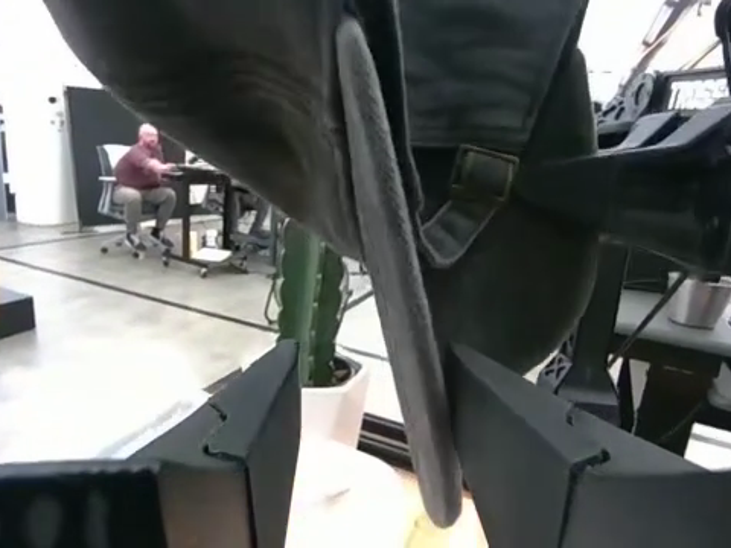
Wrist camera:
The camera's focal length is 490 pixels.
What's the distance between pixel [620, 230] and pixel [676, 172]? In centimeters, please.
2.8 centimeters.
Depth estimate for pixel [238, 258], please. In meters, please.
4.831 meters.
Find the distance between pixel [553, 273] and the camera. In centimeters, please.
20.6 centimeters.
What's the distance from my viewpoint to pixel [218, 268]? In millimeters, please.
4793 millimeters.
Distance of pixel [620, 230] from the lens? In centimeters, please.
19.3 centimeters.
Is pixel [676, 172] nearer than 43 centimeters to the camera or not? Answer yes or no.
Yes.
